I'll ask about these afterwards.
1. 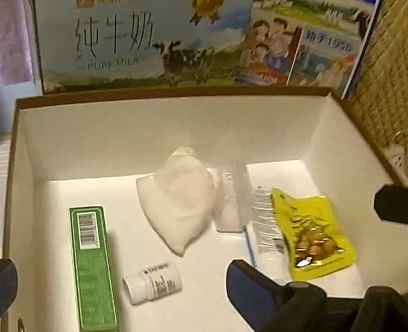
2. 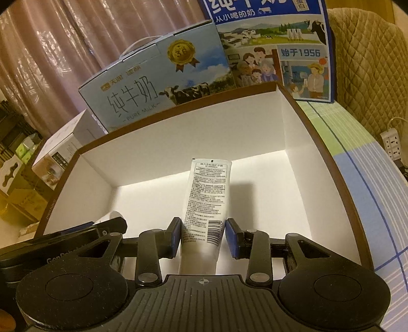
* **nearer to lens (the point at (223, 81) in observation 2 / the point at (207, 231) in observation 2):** the point at (207, 231) in observation 2
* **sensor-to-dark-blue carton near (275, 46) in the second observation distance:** 27.6 centimetres
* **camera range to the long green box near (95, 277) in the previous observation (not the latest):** 27.2 centimetres
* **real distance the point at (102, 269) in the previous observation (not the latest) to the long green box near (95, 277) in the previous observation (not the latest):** 1.0 centimetres
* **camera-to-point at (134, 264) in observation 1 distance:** 34.9 centimetres
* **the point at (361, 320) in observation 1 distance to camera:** 8.1 centimetres
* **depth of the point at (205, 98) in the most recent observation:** 22.4 centimetres
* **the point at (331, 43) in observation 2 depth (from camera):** 21.7 centimetres
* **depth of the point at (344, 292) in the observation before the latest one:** 36.7 centimetres
